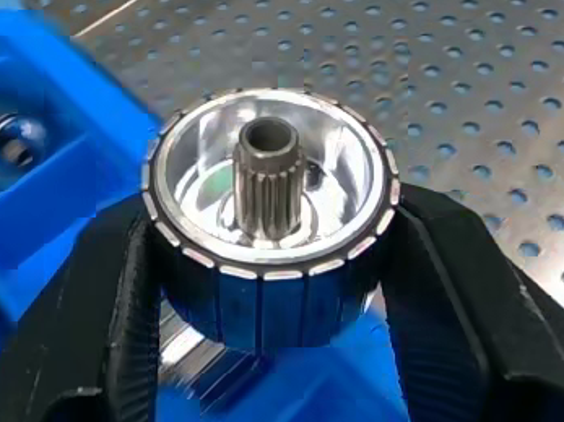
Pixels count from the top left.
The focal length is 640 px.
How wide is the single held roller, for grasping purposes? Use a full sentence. For the single held roller, the width is 0.031 m.
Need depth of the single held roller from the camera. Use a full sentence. In this image, the depth of the single held roller is roughly 0.083 m.
